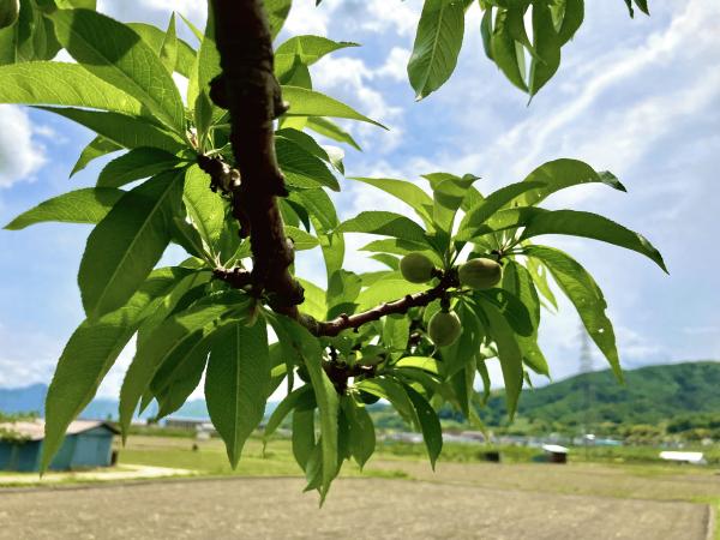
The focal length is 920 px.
The green leaf at (96, 357) sits 47.6 centimeters from the camera.
